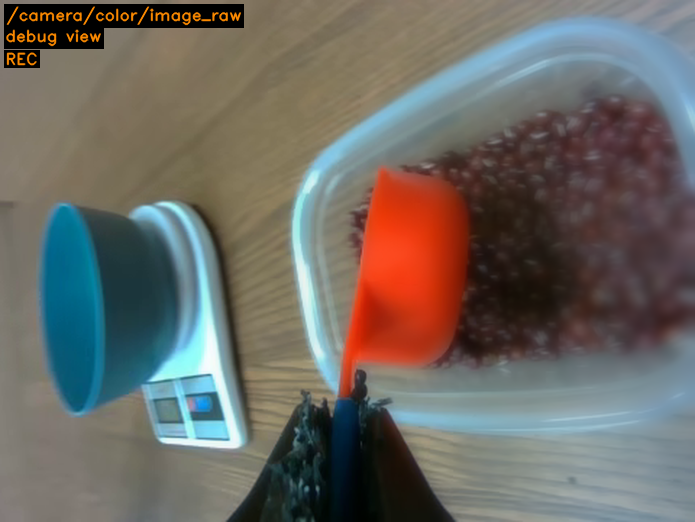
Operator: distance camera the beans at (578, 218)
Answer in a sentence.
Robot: Seen from the camera, the beans at (578, 218) lie at a depth of 17.3 centimeters.
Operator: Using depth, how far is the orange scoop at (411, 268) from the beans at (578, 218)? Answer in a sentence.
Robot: The real-world distance between the orange scoop at (411, 268) and the beans at (578, 218) is approximately 8.1 centimeters.
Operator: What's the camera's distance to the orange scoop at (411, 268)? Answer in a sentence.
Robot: The orange scoop at (411, 268) has a depth from the camera of 13.2 centimeters.
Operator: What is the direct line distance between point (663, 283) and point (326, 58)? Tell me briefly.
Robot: Point (663, 283) and point (326, 58) are 23.9 centimeters apart.
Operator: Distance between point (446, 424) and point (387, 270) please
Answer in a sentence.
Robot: The real-world distance between point (446, 424) and point (387, 270) is approximately 6.7 centimeters.
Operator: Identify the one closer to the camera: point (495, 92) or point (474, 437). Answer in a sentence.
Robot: In this photo, of point (495, 92) and point (474, 437), the one closer to the camera is point (495, 92).
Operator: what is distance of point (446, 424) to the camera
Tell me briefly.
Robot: The depth of point (446, 424) is 16.4 centimeters.
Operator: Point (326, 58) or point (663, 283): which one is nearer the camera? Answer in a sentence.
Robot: When point (326, 58) and point (663, 283) are compared by distance to the camera, the closer is point (663, 283).
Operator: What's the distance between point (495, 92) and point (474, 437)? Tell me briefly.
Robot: The 3D distance between point (495, 92) and point (474, 437) comes to 16.7 centimeters.
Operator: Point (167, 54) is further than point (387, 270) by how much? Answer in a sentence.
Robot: Seen from the camera, point (167, 54) lies further off than point (387, 270) by about 33.7 centimeters.
